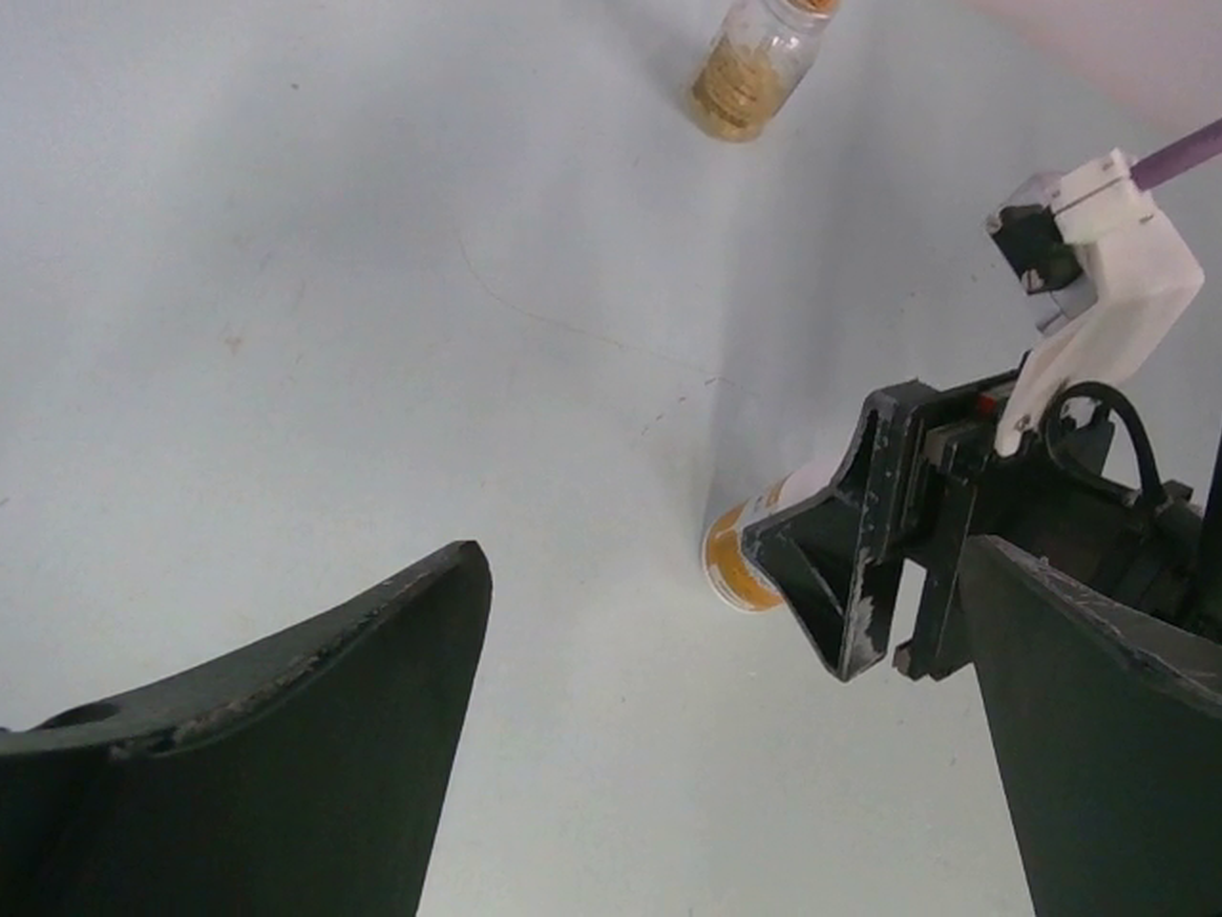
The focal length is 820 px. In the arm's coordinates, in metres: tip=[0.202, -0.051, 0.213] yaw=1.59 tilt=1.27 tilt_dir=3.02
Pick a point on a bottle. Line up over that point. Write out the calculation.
Bottle: at (768, 42)
Where the gripper would land: (505, 677)
Error right in the picture ≈ 0.088 m
Error up in the picture ≈ 0.308 m
Picture right, in the arm's axes = (cos(yaw), sin(yaw)) = (cos(1.59), sin(1.59)) = (-0.019, 1.000)
Picture up, in the arm's axes = (-sin(yaw), cos(yaw)) = (-1.000, -0.019)
Move = error right × picture right + error up × picture up = 0.088 × (-0.019, 1.000) + 0.308 × (-1.000, -0.019) = (-0.310, 0.082) m
New position = tip + move = (0.202, -0.051) + (-0.310, 0.082) = (-0.108, 0.031) m
Length of the move = √((-0.310)² + 0.082²) = 0.321 m
Lined up already (within 0.02 m)? 0.321 ≥ 0.02, so no
